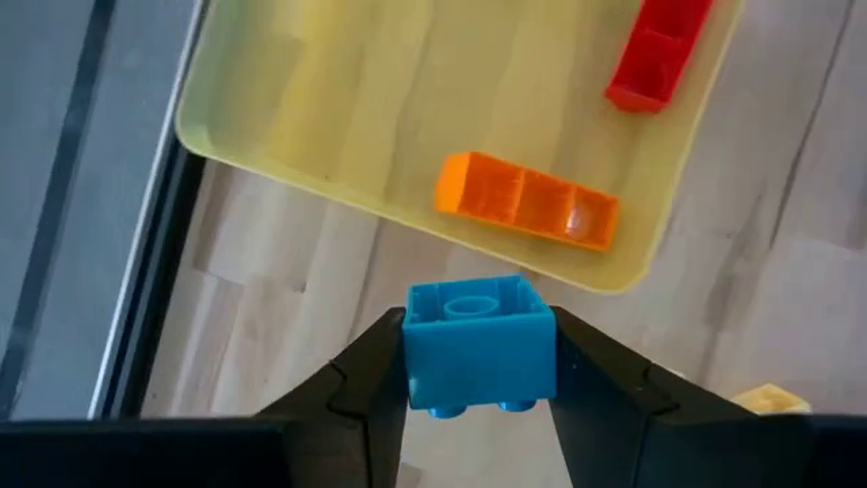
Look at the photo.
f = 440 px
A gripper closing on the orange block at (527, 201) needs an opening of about 32mm.
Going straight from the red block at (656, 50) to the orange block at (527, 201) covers 101mm.
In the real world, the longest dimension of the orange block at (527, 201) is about 99mm.
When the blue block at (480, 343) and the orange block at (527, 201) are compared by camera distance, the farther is the orange block.
